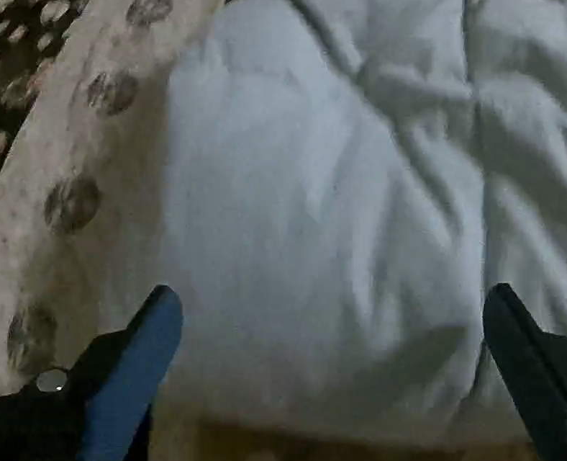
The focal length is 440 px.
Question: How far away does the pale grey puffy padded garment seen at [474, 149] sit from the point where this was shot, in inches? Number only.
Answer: 6.6

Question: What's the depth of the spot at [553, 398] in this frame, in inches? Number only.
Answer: 2.6

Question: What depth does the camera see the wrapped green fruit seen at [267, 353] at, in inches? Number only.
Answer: Not in view.

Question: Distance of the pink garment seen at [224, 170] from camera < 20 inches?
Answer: Can't see any pink garment.

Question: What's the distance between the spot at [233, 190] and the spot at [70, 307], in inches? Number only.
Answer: 7.7

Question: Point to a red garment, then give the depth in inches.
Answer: No red garment visible.

